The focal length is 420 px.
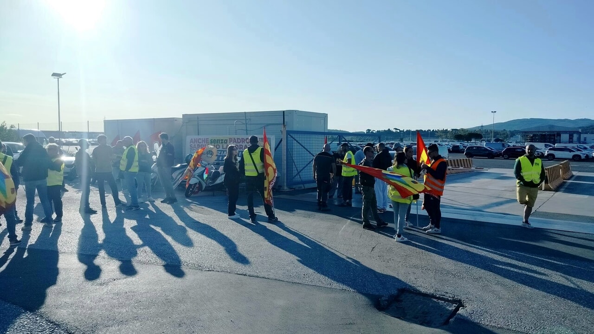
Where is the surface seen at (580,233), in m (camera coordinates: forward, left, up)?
(8.26, -5.54, -1.29)

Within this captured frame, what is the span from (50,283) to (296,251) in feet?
11.2

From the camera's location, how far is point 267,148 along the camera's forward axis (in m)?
9.39

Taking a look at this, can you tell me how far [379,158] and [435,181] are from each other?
116 centimetres

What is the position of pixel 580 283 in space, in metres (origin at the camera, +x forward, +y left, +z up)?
(5.36, -3.60, -1.48)

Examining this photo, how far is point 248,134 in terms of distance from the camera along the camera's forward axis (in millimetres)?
16453

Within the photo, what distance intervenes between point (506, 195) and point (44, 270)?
42.7 ft

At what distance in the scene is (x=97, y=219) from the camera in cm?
940

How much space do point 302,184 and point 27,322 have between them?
11.4m

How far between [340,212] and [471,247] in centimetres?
379

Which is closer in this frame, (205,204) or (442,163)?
(442,163)

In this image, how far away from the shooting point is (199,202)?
11922 millimetres

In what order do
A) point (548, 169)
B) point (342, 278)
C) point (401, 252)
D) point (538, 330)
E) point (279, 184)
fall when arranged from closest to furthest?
point (538, 330) → point (342, 278) → point (401, 252) → point (279, 184) → point (548, 169)

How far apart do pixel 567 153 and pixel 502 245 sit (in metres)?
41.3

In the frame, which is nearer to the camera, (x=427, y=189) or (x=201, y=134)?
(x=427, y=189)

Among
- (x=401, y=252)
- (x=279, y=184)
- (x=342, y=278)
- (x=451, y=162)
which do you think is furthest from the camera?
(x=451, y=162)

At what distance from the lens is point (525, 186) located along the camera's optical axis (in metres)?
8.50

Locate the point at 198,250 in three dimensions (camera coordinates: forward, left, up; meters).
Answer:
(6.81, 1.58, -1.34)

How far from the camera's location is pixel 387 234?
26.6 feet

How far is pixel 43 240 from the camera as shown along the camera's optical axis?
24.5 ft

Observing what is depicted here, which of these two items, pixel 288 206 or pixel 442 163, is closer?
pixel 442 163

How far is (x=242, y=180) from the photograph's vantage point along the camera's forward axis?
10914mm

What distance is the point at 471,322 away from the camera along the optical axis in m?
4.29
